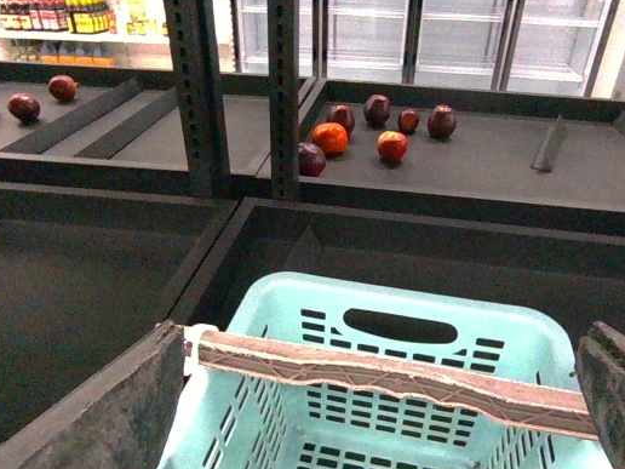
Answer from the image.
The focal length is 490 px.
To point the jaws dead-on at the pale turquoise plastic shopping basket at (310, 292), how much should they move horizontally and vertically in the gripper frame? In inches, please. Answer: 1.3 inches to the left, 8.5 inches down
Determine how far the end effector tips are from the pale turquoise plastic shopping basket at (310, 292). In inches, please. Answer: 14.7 inches
